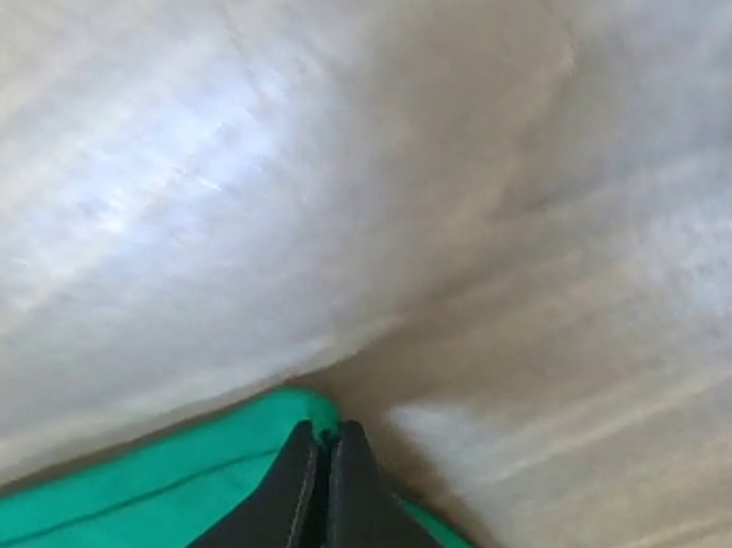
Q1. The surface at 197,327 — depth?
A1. 15.6 cm.

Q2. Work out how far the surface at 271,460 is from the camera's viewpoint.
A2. 16.0 cm.

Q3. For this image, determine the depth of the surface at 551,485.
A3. 15.7 cm.

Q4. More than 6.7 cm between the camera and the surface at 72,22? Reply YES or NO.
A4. YES.

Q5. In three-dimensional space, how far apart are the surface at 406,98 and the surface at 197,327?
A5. 5.8 cm.

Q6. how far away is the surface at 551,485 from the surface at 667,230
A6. 5.4 cm.

